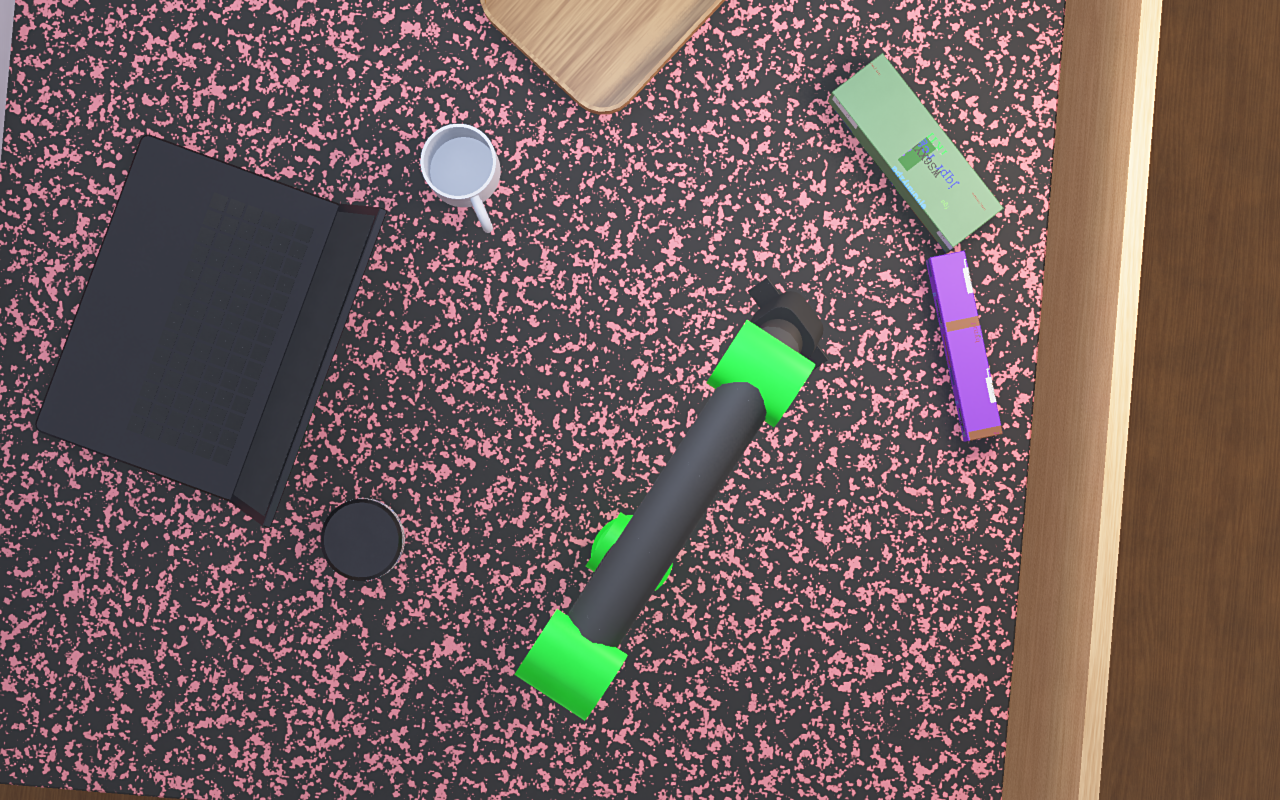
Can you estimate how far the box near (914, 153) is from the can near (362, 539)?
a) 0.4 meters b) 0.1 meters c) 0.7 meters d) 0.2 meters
c) 0.7 meters

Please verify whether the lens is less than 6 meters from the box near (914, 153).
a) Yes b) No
a) Yes

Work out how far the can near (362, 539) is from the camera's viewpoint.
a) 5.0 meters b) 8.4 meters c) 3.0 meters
c) 3.0 meters

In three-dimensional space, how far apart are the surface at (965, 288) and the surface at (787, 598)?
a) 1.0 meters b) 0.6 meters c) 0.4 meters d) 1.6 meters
c) 0.4 meters

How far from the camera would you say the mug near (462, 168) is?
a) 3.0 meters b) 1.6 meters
a) 3.0 meters

